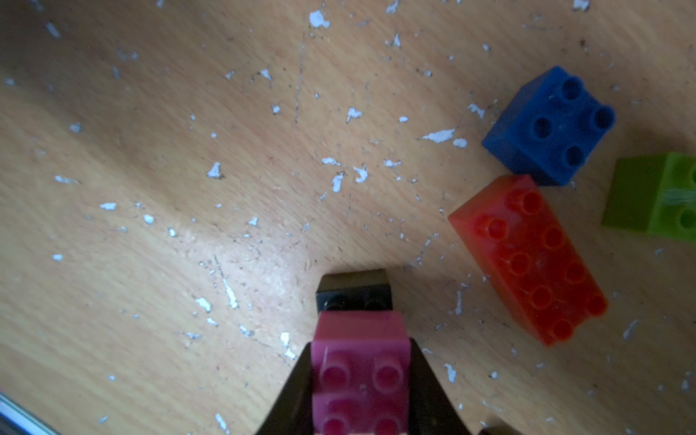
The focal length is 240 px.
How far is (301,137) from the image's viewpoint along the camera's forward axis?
0.113 metres

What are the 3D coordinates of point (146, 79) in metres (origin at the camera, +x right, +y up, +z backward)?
(-0.093, 0.057, -0.110)

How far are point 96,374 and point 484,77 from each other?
0.233m

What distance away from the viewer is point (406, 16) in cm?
10.9

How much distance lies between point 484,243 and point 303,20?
11.9 cm

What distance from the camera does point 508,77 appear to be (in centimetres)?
11.1

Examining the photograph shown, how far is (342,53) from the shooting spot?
0.360 ft

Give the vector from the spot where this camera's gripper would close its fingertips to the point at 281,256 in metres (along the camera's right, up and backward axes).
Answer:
(-0.034, 0.032, -0.023)

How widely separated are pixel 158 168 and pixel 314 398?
114 mm

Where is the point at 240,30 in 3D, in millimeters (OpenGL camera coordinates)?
(-49, 77, -109)

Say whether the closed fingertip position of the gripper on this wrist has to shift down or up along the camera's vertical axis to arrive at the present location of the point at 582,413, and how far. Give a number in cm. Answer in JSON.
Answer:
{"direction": "down", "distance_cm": 4.6}

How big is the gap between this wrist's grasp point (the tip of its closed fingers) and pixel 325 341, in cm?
2.4

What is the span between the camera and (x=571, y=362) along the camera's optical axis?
0.125 meters

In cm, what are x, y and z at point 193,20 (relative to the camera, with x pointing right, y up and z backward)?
(-7.0, 8.1, -10.8)

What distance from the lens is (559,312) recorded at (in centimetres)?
10.1

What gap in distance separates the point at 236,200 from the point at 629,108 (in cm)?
18.8

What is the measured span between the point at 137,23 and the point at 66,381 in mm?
167

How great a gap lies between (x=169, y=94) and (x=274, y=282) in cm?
9.4

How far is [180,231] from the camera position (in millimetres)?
117

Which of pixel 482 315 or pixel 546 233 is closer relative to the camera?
pixel 546 233

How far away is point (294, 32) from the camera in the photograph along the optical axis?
10.9cm

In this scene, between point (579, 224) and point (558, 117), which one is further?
point (579, 224)

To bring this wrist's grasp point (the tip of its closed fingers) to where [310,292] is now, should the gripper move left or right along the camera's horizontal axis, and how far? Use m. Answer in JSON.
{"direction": "left", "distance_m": 0.021}

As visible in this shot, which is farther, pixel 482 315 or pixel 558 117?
pixel 482 315

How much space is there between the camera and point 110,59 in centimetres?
10.9
